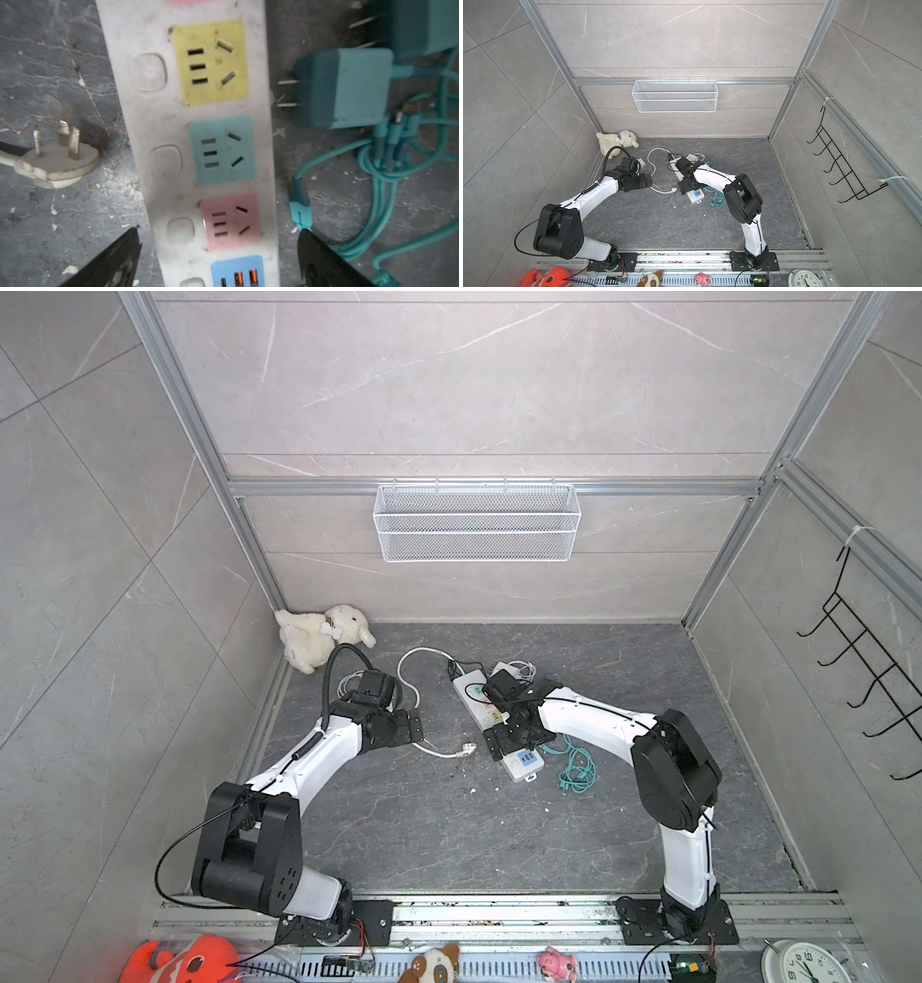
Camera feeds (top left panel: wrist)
the teal charger at (348, 86) camera depth (cm) = 8.9
hand lateral shift for the pink socket at (231, 221) (cm; positive means left) = -0.8
lateral move to align with the teal socket at (224, 151) (cm; positive means left) = -0.3
shift to point the gripper at the blue USB block at (236, 271) (cm; use signs: + is left and down) = -1.2, 3.1
side offset from the gripper to the teal charger at (348, 86) (cm; use signs: + is left) = -7.3
fingers-to-teal charger at (348, 86) vertical offset, tool frame (cm; positive means down) = -7.4
end effector to the pink socket at (231, 221) axial (cm) = 0.6
